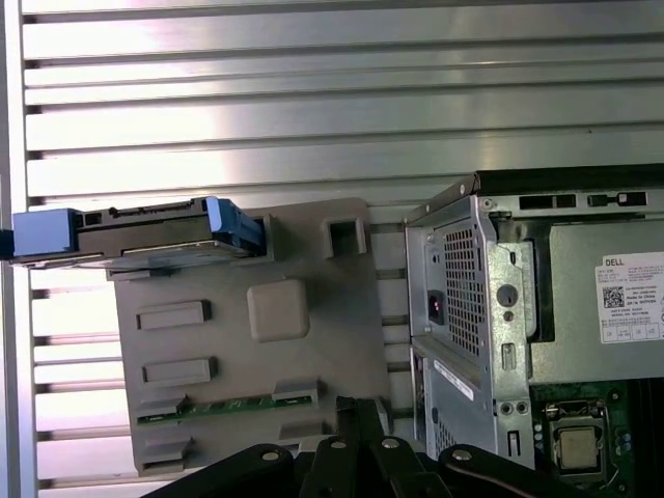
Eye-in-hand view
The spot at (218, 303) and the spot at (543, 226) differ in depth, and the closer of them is the spot at (543, 226).
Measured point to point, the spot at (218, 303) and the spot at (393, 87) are 9 inches apart.
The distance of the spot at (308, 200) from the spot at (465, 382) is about 8 inches.
